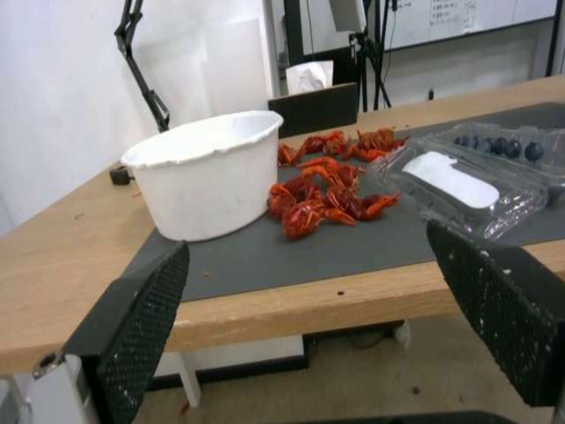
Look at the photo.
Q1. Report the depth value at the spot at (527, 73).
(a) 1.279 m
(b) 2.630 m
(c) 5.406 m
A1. b

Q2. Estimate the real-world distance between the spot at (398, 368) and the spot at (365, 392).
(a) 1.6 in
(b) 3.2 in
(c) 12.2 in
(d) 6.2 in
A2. d

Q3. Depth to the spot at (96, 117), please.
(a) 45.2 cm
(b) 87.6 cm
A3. b

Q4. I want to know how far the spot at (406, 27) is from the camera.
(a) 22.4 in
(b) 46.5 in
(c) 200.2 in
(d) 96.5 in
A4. d

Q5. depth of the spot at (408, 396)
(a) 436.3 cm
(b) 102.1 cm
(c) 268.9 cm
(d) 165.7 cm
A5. b

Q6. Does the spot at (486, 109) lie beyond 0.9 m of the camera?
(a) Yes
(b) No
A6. b

